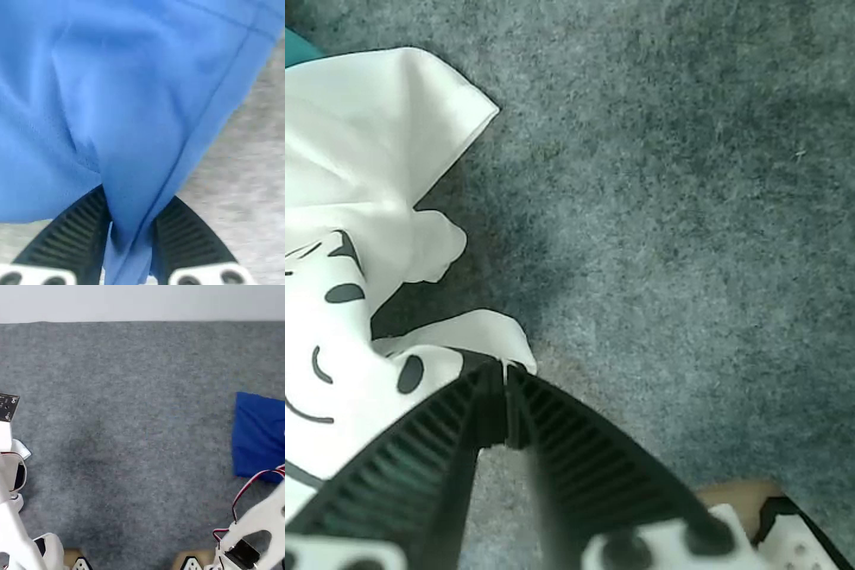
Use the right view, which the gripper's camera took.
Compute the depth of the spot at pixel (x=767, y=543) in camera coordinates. 242 millimeters
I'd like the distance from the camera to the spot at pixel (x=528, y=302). 233 millimeters
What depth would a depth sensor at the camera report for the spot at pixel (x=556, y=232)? 228 millimeters
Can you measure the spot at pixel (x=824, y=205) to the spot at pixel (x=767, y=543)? 146 millimeters
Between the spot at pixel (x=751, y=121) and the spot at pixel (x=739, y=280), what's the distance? 63 millimeters
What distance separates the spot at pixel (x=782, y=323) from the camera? 229 millimeters
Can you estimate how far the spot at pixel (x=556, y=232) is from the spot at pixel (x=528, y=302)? 33 millimeters
